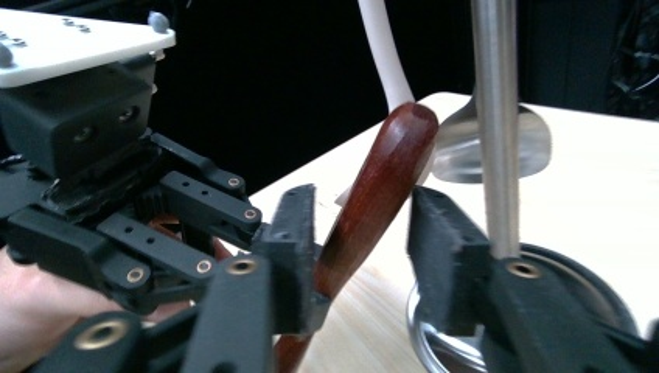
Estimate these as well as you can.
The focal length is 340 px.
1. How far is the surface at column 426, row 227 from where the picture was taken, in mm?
86 mm
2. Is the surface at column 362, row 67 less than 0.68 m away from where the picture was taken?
no
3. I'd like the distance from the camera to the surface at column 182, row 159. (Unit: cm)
16.9 cm
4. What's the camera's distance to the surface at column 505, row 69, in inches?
5.8 in
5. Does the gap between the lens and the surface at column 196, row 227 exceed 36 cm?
no
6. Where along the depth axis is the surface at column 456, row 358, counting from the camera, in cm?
23.3 cm
